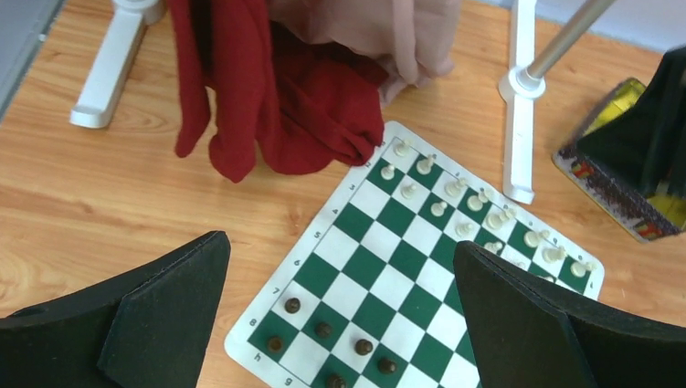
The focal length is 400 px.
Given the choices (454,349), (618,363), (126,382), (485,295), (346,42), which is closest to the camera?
(618,363)

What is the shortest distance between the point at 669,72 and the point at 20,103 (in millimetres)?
580

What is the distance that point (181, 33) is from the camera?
0.210 meters

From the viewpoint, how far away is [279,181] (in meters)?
0.449

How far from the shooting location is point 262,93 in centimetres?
28.3

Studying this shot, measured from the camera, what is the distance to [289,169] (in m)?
0.432

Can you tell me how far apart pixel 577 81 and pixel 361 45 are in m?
0.409

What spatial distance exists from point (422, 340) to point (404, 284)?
6.1cm

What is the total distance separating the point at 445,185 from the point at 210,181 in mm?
277

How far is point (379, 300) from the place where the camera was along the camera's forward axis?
16.56 inches

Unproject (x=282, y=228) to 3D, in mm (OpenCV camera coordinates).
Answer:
(-66, 38, 430)

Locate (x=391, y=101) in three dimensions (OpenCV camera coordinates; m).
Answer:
(0.064, -0.122, 0.521)

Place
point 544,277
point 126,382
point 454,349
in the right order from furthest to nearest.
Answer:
point 544,277 → point 454,349 → point 126,382

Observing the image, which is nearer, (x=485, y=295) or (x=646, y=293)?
(x=485, y=295)

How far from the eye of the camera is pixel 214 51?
0.245m

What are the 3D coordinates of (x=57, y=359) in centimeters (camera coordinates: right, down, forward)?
(-4.5, 2.6, 6.1)

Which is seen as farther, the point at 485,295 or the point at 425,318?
the point at 425,318

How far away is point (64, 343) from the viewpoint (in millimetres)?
63

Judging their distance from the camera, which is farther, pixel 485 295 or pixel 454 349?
pixel 454 349

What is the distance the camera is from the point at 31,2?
46.9 cm

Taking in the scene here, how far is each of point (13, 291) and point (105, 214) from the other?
101 millimetres

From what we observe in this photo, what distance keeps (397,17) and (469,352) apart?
340mm

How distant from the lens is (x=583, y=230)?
0.510 metres
